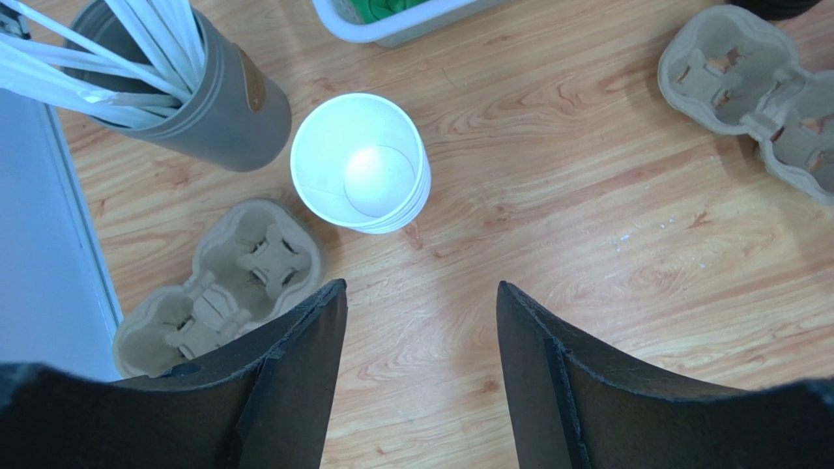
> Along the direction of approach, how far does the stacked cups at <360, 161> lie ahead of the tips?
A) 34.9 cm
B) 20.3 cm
B
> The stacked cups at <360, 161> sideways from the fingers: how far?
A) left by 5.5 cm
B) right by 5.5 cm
A
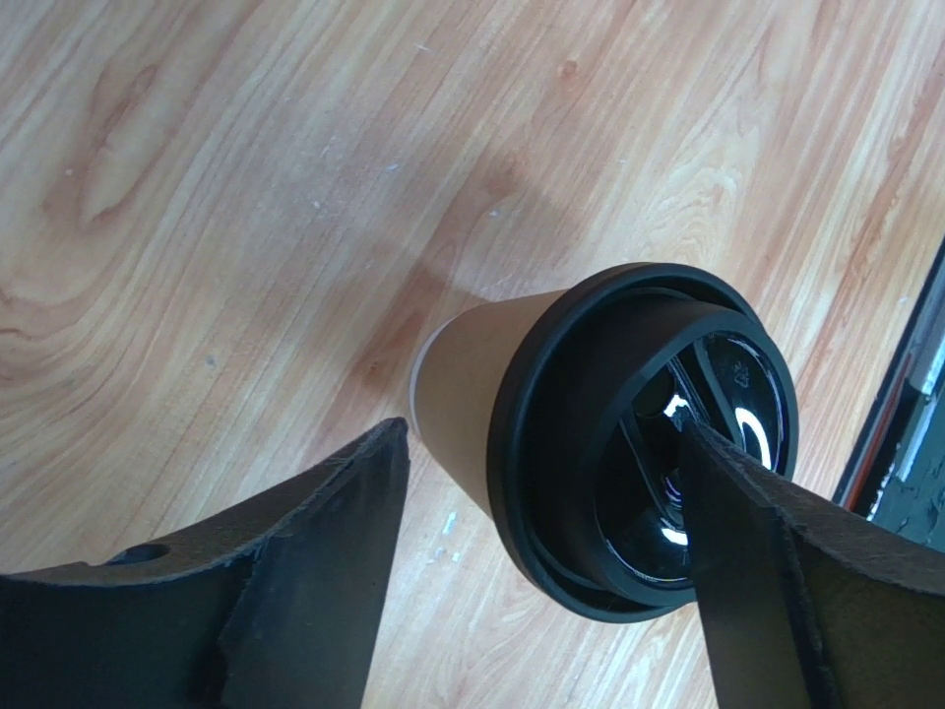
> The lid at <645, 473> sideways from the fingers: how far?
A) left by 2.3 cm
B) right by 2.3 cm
B
